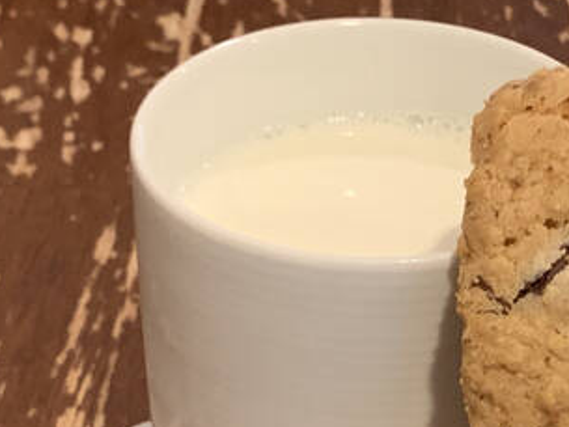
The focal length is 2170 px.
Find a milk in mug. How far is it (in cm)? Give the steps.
Pixel: (342, 187)
Endpoints: (181, 191), (465, 176)
Apparent span = √((465 − 181)² + (191 − 176)²) = 284 px
Actual span ≈ 5.7 cm
Distance from the camera = focal length × actual span ÷ apparent span = 2170 × 5.7 ÷ 284 = 43.6 cm
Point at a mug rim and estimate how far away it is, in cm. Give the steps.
Pixel: (249, 241)
Endpoints: (148, 196), (540, 51)
Apparent span = √((540 − 148)² + (196 − 51)²) = 418 px
Actual span ≈ 7.6 cm
Distance from the camera = focal length × actual span ÷ apparent span = 2170 × 7.6 ÷ 418 = 39.5 cm
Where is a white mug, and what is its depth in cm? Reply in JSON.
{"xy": [316, 344], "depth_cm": 39.8}
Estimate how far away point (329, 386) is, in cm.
40.3
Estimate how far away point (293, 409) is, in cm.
40.7
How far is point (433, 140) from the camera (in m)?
0.453
